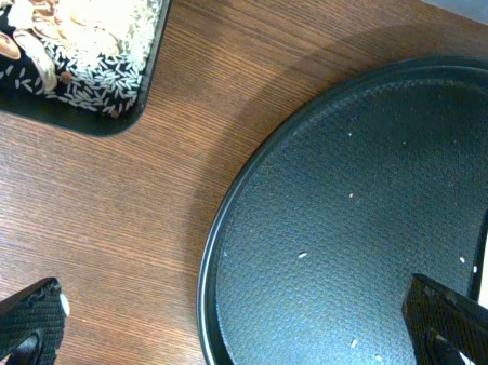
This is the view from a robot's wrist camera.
Current distance from fingertips to the round tray at (x=344, y=225)?
Approx. 0.207m
Current distance from fingertips to the shallow black rectangular tray at (x=133, y=110)?
Approx. 0.173m
